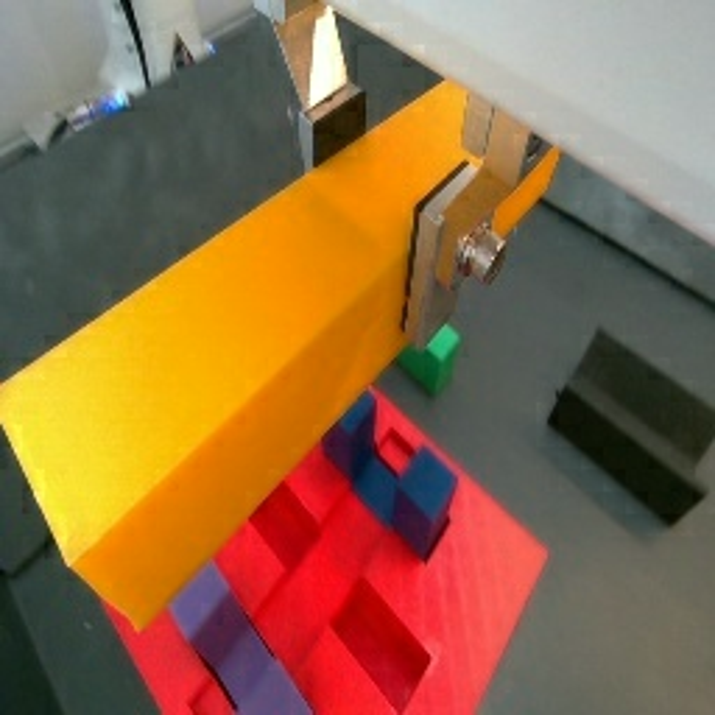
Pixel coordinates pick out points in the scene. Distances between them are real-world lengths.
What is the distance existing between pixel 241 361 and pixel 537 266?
1.633ft

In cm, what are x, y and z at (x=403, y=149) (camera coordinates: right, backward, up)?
(2.0, -15.7, 5.7)

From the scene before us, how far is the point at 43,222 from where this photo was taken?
0.36m

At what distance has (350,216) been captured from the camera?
0.450ft

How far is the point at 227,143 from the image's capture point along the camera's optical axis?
1.493 feet

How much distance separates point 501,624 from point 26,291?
1.362ft

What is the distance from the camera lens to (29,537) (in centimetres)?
36.3

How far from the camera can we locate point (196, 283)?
0.12 m

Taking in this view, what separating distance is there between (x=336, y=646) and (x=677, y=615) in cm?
27.3

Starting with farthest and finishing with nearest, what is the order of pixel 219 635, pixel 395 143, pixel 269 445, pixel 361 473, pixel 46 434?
pixel 361 473
pixel 219 635
pixel 395 143
pixel 269 445
pixel 46 434

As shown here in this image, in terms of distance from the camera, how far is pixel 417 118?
0.17 meters

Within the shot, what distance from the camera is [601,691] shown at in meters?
0.32

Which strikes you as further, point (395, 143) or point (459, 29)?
point (395, 143)

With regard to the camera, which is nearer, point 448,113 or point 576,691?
point 448,113

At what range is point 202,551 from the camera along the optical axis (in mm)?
118

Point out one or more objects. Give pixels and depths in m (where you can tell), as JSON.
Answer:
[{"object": "red board", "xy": [473, 601], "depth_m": 0.298}, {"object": "dark fixture", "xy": [629, 420]}]

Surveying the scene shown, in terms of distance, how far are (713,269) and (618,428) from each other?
0.821 feet

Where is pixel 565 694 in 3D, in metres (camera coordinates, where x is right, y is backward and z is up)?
(0.159, -0.318, -0.184)
